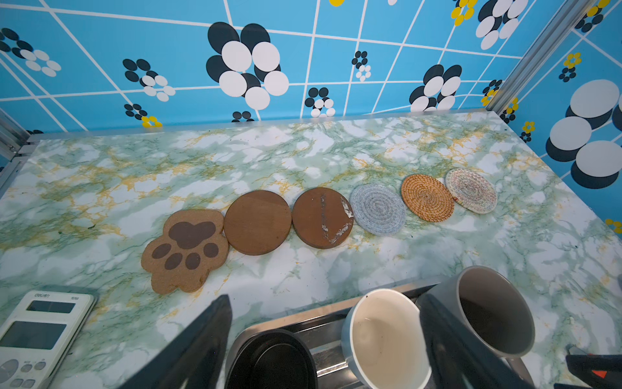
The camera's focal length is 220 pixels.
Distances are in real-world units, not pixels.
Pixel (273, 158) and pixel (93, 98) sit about 370 millimetres from each other.
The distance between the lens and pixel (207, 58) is 428 millimetres.
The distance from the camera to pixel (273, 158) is 461 millimetres.
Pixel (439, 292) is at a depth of 261 millimetres.
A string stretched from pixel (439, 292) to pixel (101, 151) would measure 620 millimetres.
